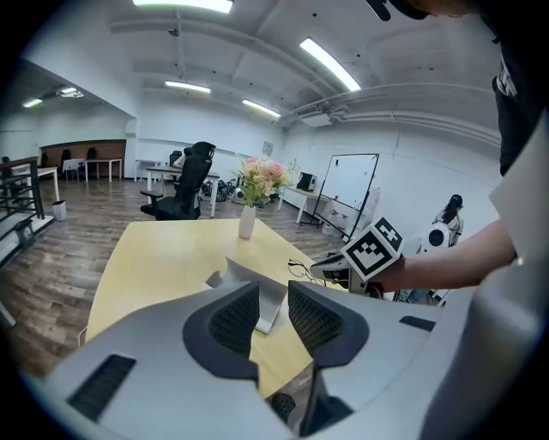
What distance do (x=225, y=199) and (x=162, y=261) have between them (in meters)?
3.348

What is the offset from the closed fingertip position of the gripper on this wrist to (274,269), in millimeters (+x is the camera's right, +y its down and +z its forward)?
(-5, 101, 269)

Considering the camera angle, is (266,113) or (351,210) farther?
(266,113)

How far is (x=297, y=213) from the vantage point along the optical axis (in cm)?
407.9

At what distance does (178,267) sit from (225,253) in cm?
14.5

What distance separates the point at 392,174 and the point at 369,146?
92.2 cm

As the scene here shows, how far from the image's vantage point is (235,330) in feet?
0.234

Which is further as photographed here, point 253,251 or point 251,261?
point 253,251

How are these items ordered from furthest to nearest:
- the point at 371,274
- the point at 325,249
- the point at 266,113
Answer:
the point at 266,113 > the point at 325,249 > the point at 371,274

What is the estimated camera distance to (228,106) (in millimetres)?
3698

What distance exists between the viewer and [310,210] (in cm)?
373.4

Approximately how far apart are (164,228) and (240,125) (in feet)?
17.192

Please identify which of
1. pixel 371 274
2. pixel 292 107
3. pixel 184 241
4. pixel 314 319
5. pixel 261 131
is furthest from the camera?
pixel 261 131

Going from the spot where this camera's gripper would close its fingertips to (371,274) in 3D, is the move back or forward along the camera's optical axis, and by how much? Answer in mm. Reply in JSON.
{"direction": "forward", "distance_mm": 49}

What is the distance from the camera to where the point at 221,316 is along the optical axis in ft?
0.205

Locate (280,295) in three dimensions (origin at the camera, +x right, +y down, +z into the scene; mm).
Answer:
(13, 166, 258)

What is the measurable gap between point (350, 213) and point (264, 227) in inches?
111.29

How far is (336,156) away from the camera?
2.473 m

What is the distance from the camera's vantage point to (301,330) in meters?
0.086

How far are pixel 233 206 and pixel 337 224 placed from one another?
262.6 cm

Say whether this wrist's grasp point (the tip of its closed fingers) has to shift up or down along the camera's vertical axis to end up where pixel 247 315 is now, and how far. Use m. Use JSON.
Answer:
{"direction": "down", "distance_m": 0.022}

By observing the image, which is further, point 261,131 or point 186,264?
point 261,131

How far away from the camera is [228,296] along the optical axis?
78 mm

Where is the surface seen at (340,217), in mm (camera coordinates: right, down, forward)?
(1658, -13, 3023)

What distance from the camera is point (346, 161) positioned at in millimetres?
2201

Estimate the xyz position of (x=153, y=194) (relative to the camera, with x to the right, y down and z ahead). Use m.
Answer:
(-1.074, -0.213, 0.916)

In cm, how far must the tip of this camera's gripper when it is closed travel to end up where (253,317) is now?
4.2
